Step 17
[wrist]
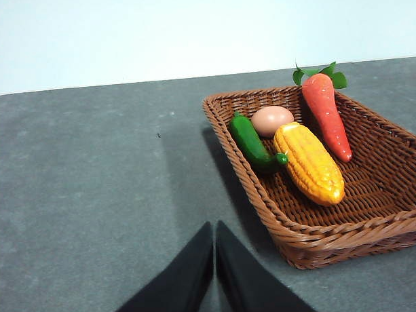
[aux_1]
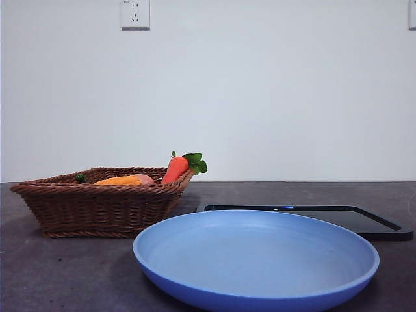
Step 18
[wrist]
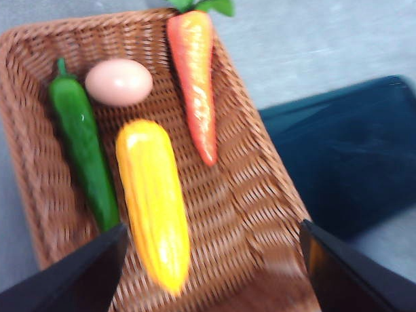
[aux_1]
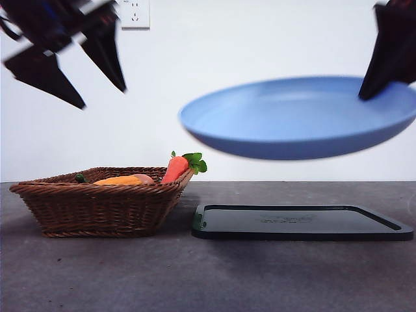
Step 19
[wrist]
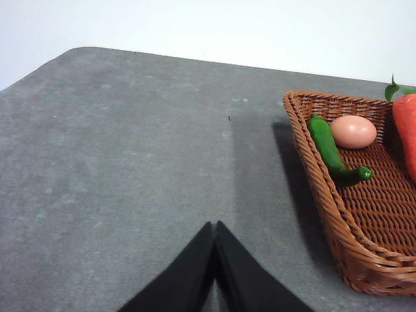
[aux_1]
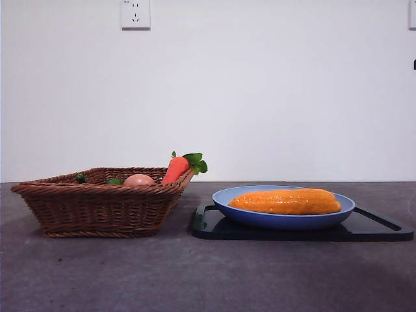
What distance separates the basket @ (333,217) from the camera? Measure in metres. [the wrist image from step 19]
Relative to the camera, the basket @ (333,217) sits at a depth of 0.221 metres.

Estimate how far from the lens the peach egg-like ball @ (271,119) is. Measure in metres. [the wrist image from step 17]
The camera depth at the peach egg-like ball @ (271,119) is 0.411 metres.

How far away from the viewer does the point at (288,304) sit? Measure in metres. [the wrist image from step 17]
The point at (288,304) sits 0.069 metres from the camera.

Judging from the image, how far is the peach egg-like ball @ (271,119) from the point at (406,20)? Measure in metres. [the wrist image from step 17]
A string stretched from the peach egg-like ball @ (271,119) to the point at (406,20) would measure 0.641 metres.

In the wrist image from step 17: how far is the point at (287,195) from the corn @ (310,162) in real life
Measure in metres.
Going straight from the corn @ (310,162) to the point at (287,195) covers 0.048 metres.

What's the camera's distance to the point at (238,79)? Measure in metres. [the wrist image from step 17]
The range from the camera to the point at (238,79) is 0.716 metres.

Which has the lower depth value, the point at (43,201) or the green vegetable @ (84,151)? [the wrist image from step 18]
Depth-wise, of the point at (43,201) and the green vegetable @ (84,151), the nearer is the point at (43,201).

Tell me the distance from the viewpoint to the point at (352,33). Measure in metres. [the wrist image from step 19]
The camera is separated from the point at (352,33) by 0.677 metres.

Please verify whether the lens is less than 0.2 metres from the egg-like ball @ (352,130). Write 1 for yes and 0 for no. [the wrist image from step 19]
0

